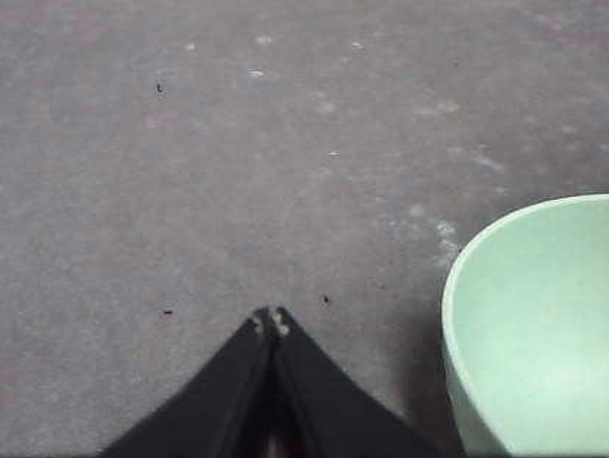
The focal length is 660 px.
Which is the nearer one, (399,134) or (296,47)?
(399,134)

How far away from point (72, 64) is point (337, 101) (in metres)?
0.233

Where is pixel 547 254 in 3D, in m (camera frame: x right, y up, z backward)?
(0.089, -0.009, -0.249)

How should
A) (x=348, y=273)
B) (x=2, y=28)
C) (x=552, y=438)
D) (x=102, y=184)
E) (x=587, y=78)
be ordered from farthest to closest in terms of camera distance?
(x=2, y=28) → (x=587, y=78) → (x=102, y=184) → (x=348, y=273) → (x=552, y=438)

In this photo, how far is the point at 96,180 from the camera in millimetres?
401

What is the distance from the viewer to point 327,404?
3.65 inches

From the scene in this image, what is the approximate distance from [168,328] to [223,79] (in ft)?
0.912

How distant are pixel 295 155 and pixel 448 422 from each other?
21.2 centimetres

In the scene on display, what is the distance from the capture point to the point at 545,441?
0.784 ft

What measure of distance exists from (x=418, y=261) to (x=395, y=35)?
32.1cm

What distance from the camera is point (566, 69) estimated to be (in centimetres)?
53.2

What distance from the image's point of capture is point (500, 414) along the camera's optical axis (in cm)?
23.3

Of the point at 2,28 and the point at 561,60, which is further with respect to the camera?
the point at 2,28

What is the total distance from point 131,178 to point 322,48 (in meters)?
0.247

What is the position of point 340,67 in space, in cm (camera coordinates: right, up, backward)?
(2.9, 13.2, -53.8)

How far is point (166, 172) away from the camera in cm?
40.7

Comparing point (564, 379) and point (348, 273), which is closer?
point (564, 379)

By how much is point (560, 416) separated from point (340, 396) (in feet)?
0.590

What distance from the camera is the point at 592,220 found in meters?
0.250

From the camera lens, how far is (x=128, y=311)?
309 mm

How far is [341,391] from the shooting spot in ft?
0.318

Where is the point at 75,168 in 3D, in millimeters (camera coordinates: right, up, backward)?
(-145, 38, -412)

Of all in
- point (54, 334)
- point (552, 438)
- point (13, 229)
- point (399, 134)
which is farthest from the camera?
point (399, 134)
